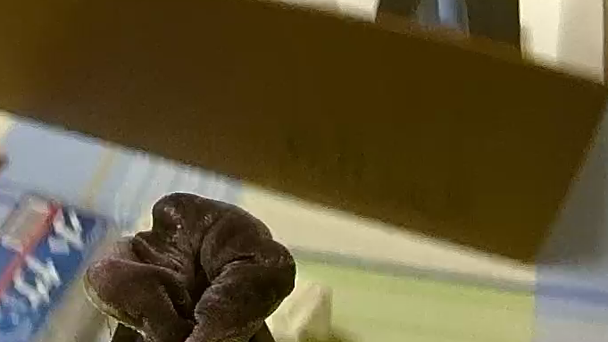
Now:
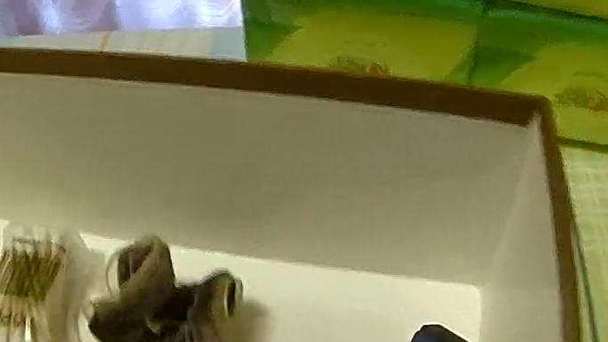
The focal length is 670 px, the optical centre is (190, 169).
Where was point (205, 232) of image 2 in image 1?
out of view
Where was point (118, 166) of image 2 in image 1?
out of view
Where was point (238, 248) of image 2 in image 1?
out of view
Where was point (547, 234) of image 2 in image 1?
out of view
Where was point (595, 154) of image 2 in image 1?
out of view
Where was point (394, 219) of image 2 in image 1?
out of view
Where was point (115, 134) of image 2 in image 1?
out of view
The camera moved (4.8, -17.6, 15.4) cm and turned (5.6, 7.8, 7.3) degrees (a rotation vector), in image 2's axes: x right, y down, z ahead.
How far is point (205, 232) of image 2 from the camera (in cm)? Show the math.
In image 1: out of view, so can't triangulate
Depth ≈ 31.4 cm
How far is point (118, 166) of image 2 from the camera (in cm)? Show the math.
In image 1: out of view, so can't triangulate
Depth ≈ 29.4 cm
